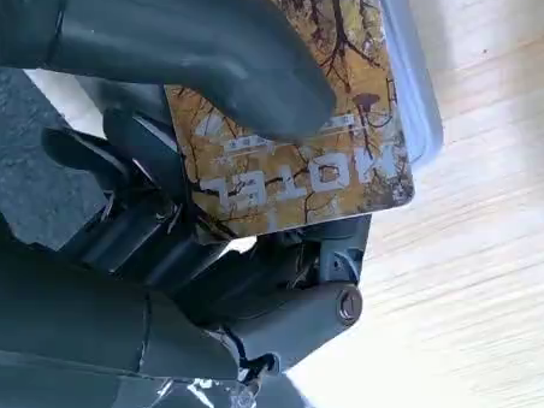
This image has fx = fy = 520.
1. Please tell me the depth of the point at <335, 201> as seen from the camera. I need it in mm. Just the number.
129
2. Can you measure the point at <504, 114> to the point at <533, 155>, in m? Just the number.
0.028
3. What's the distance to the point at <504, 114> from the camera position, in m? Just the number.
0.216
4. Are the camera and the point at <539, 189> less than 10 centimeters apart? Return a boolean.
False
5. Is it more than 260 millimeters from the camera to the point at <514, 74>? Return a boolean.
False
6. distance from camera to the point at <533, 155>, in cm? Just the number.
22.8
